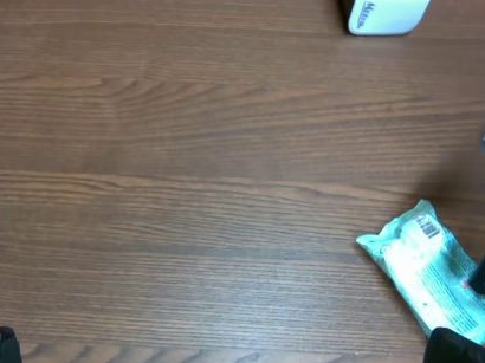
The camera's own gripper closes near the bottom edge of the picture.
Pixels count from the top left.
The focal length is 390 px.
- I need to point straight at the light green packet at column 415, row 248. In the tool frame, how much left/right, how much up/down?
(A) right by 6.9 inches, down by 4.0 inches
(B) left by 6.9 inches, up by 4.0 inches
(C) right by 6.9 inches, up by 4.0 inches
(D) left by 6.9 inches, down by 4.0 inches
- (A) right by 6.9 inches, down by 4.0 inches
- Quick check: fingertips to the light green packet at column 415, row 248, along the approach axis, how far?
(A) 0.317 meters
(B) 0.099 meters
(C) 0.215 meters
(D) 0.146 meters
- (C) 0.215 meters
